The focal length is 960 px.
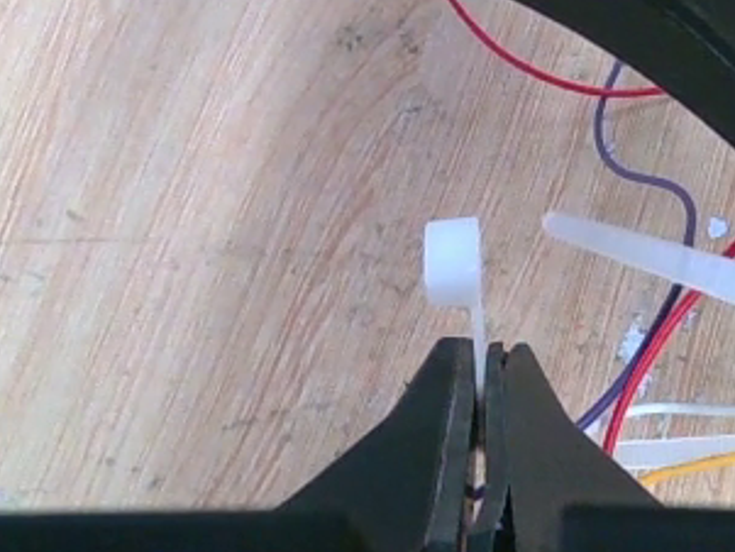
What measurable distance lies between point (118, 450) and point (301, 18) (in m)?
0.137

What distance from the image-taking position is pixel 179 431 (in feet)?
0.857

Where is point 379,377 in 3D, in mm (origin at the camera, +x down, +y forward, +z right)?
(25, 240, 4)

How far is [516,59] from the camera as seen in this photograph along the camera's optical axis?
25.1 cm

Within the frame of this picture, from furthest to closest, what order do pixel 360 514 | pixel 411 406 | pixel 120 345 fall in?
pixel 120 345, pixel 411 406, pixel 360 514

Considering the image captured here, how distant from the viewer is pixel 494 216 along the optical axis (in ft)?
0.793

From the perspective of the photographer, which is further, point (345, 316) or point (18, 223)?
point (18, 223)

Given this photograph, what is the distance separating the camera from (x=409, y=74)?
0.270m

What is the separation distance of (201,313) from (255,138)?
0.055 metres

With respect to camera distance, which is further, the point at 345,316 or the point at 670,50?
the point at 345,316

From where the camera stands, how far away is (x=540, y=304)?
22.8 centimetres

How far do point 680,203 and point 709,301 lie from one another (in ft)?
0.086

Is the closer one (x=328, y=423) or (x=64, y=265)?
(x=328, y=423)

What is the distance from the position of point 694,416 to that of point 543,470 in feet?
0.408

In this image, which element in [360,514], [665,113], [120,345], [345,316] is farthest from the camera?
[120,345]

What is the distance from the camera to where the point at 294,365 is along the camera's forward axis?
25.2 centimetres

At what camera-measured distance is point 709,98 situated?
105mm

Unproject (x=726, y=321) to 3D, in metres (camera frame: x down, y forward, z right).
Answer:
(0.010, 0.205, 0.080)

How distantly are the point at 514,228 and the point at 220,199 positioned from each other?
92 millimetres

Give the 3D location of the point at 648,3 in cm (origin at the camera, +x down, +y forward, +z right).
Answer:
(-2.8, 9.5, 2.9)

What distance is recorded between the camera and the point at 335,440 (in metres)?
0.239

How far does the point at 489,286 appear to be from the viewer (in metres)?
0.235

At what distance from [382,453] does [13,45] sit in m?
0.300
